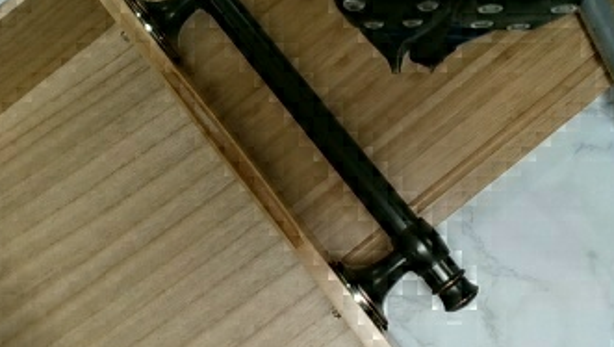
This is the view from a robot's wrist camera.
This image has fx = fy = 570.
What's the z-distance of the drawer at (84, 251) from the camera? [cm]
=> 44.1
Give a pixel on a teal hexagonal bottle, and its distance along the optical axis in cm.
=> Teal hexagonal bottle not found.
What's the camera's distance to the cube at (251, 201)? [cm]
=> No cube in view.
